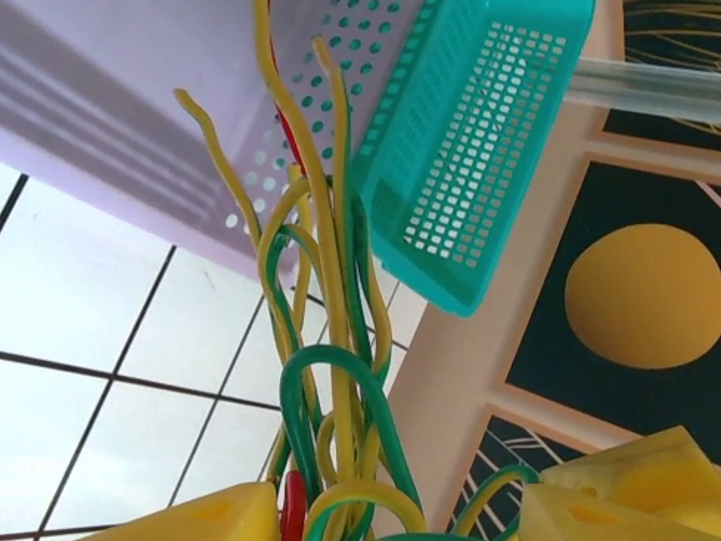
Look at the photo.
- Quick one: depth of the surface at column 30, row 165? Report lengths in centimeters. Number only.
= 20.5
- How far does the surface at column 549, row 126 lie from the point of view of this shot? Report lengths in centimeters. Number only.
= 57.0
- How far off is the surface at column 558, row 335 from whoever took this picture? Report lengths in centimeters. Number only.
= 69.3
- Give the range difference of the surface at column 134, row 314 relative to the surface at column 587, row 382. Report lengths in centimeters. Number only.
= -30.3
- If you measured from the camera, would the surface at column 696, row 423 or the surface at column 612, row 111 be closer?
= surface at column 696, row 423
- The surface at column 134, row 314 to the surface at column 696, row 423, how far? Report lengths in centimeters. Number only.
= 57.1
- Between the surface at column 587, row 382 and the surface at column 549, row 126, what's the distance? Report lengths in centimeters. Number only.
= 29.8
